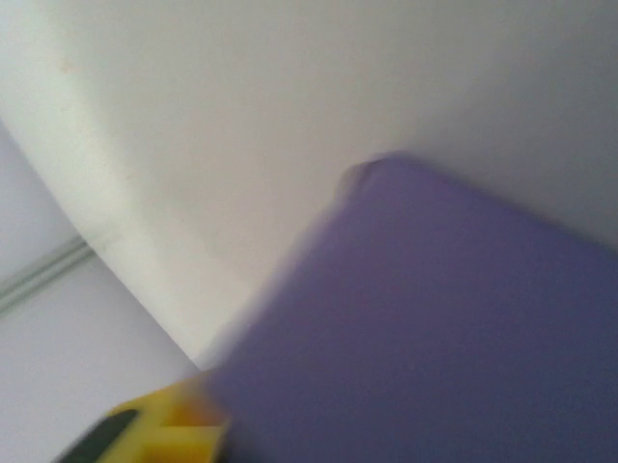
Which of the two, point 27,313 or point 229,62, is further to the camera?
point 27,313

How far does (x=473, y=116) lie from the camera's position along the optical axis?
51 millimetres

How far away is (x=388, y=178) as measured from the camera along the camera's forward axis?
7.0 centimetres

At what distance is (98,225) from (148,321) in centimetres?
26.7

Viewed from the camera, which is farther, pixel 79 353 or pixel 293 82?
pixel 79 353

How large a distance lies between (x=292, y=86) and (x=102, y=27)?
82mm

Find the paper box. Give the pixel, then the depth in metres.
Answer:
(435, 329), 0.059 metres

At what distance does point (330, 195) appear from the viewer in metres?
0.08

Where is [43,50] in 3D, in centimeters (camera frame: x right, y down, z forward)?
(-12.2, -8.5, 17.5)

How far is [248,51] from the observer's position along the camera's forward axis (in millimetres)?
75

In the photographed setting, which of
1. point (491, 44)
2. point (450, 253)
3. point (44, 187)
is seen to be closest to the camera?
point (491, 44)

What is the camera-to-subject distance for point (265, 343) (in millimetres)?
64

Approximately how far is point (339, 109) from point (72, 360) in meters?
0.66

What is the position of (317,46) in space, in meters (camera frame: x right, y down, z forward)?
(0.002, -0.031, 0.062)

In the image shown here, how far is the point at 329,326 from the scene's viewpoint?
0.204ft

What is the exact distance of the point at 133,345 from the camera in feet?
1.95

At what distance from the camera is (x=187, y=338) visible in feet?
1.34

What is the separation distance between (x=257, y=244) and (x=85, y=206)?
0.34 meters
